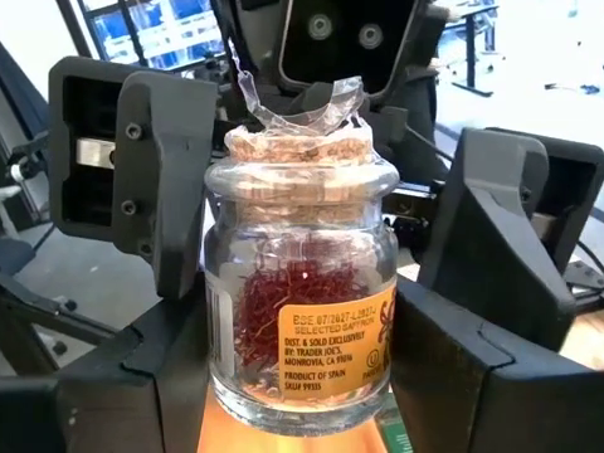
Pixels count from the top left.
Input: How far does the camera sit from the cork-stoppered saffron jar at pixel (300,283)? Use a full sentence.
Output: From the lens, the cork-stoppered saffron jar at pixel (300,283) is about 6.9 cm away.
Input: How far away does the spot at (453,79) sit from the point where this was shot? Use a full sentence.
Output: The spot at (453,79) has a depth from the camera of 475.3 cm.
Input: Give me the depth of the spot at (565,97). Use a full sentence.
Output: The camera is separated from the spot at (565,97) by 371.0 cm.
